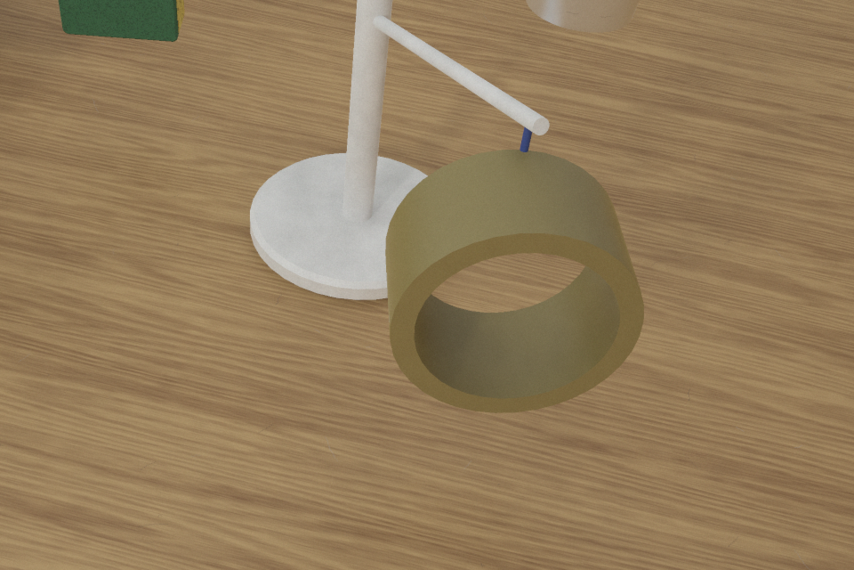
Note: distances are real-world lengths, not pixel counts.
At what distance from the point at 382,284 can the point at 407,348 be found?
183mm

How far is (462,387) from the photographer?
0.395 meters

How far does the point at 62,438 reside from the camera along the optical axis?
47.2cm

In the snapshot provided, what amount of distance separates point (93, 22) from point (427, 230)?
0.335m

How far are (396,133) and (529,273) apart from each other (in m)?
0.155

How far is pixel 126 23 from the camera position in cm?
59.7

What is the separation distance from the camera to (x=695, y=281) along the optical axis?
1.986ft

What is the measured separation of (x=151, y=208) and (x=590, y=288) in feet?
0.989

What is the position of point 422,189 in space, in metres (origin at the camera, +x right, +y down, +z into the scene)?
(-0.002, -0.036, 0.378)

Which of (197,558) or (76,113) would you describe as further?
(76,113)

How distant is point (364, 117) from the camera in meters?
0.540

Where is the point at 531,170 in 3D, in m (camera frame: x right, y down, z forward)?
(0.038, -0.041, 0.366)

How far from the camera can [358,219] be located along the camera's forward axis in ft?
1.929

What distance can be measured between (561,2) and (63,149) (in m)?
0.321

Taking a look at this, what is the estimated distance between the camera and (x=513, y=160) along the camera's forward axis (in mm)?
370

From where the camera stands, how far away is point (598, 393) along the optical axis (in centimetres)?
53.0

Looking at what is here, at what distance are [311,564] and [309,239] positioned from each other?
200mm

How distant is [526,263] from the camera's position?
601 millimetres

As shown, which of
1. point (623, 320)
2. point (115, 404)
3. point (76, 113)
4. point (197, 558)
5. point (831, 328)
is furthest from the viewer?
point (76, 113)

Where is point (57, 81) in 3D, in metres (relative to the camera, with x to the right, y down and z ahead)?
(-0.250, -0.138, 0.685)

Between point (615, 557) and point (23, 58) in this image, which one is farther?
point (23, 58)

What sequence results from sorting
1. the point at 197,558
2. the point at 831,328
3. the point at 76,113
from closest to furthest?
1. the point at 197,558
2. the point at 831,328
3. the point at 76,113
